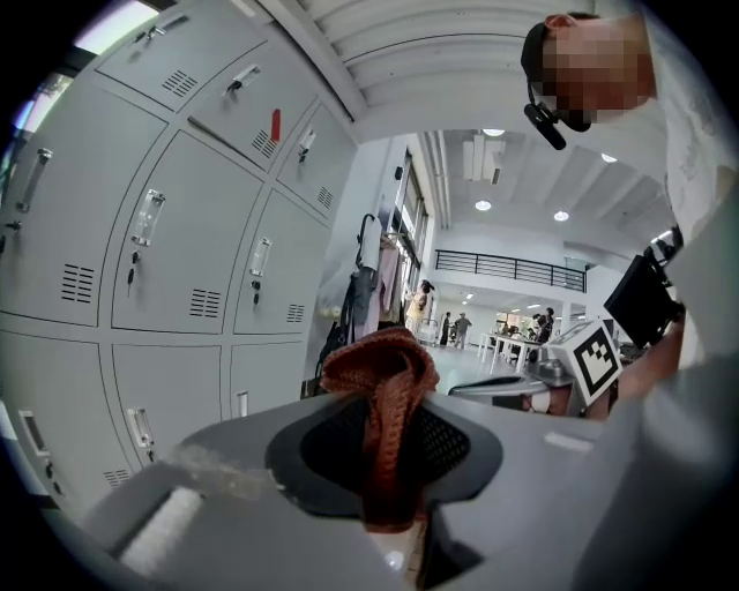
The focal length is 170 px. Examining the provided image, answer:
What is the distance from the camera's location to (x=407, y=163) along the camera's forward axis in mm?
3562

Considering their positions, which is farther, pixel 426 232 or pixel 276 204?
pixel 426 232

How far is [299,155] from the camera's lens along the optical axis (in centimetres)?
45.9

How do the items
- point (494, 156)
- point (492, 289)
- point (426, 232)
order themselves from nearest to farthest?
point (494, 156)
point (492, 289)
point (426, 232)

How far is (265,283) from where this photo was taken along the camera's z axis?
1.516 ft

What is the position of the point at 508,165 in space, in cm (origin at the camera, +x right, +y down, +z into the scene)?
(366.7, -365.9, 330.3)

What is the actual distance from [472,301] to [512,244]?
2.527 m

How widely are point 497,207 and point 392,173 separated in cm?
536.2

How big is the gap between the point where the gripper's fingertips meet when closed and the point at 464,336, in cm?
606.8

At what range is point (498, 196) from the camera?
458.8cm

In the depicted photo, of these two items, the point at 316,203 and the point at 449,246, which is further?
the point at 449,246

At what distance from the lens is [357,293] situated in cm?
127.1

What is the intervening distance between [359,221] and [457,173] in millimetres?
4851

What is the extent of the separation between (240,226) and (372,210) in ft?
5.712

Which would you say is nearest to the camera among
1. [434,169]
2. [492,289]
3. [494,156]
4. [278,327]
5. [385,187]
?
[278,327]

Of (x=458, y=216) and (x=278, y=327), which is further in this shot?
(x=458, y=216)

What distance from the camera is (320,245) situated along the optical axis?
0.640 m

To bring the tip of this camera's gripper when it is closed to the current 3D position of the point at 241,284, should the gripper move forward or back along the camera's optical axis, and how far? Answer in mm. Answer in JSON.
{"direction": "forward", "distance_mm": 289}

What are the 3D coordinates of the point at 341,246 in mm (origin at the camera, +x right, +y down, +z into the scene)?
(-274, -467, 1458)

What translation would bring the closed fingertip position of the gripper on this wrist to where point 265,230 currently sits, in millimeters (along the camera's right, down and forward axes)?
(-315, -253, 322)

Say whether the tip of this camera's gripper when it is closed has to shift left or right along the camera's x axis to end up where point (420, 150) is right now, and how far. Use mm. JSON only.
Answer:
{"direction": "right", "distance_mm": 1137}

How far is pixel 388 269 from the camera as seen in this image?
53.49 inches

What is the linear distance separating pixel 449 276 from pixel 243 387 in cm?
623.9

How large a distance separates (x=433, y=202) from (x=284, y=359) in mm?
6329

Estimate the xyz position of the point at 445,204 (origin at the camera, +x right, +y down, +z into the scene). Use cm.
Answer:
(254.3, -338.3, 547.0)

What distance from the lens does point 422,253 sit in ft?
18.301

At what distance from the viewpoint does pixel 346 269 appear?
3.836ft
